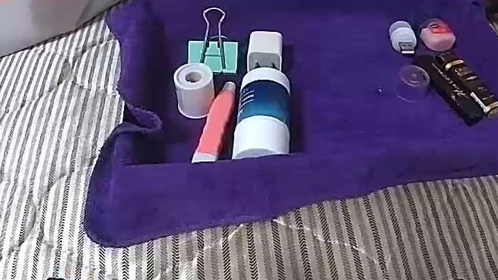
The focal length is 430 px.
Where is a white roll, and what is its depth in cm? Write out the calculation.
Position in the image: (192, 89)
Opposite edges: (192, 61), (196, 119)
Span in pixels = √((196 - 192)² + (119 - 61)²) = 58 px
Real span ≈ 4.3 cm
Distance from the camera = focal length · real span / span in pixels = 430 · 4.3 / 58 = 31.9 cm
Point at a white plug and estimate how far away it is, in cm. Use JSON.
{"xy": [265, 51], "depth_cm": 32.5}
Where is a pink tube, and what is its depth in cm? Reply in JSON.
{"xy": [215, 131], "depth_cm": 29.1}
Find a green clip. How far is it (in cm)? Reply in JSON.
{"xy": [213, 51], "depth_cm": 33.8}
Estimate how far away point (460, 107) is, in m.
0.31
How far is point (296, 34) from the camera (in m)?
0.38
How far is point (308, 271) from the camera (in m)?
0.25
